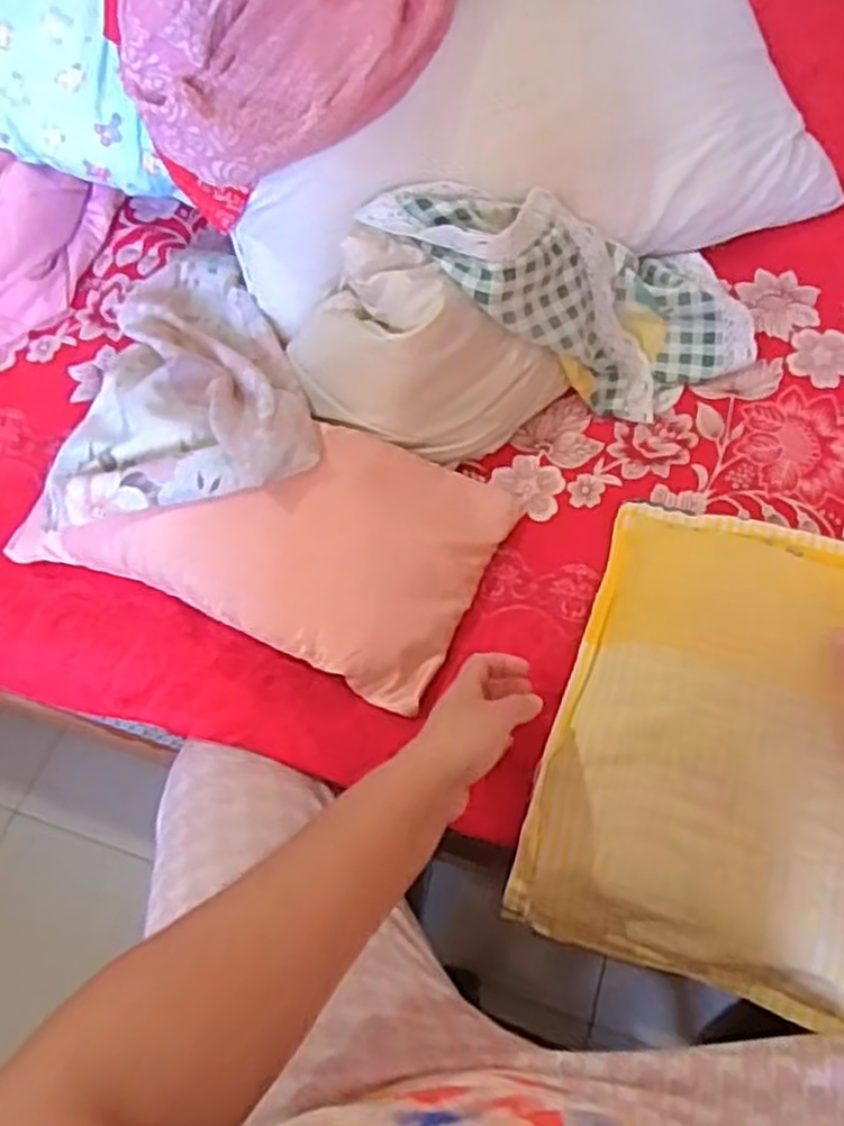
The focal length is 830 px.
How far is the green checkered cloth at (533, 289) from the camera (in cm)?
79.3
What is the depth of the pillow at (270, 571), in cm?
72.0
